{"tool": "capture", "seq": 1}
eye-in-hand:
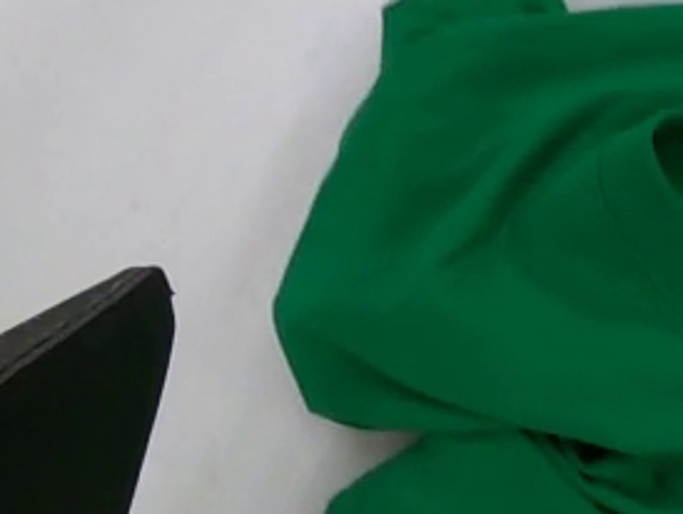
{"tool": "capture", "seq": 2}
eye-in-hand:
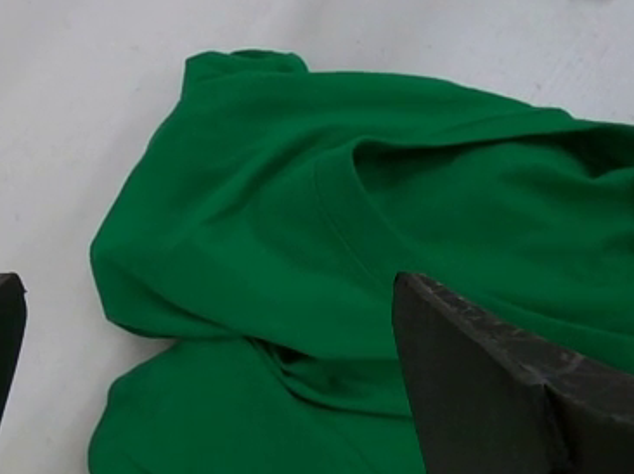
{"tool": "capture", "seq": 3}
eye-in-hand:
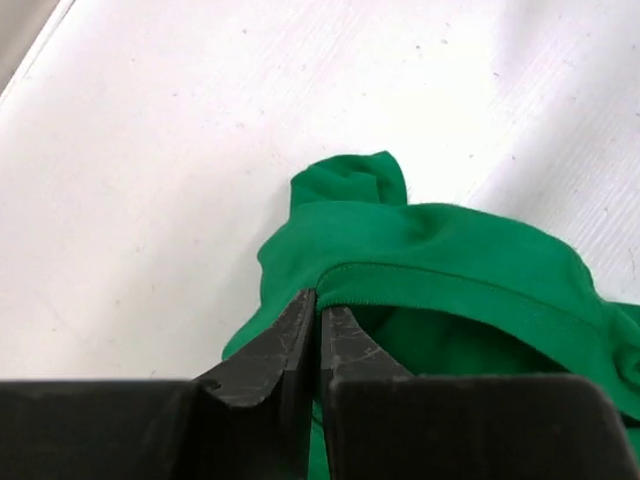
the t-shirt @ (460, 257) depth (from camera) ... 7.9in
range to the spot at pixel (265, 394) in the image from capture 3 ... 2.6in
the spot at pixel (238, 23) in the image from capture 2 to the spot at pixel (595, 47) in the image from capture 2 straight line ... 8.7in
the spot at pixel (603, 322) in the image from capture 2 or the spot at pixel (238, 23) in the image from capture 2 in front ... the spot at pixel (603, 322) in the image from capture 2
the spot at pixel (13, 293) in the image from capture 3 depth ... 15.5in
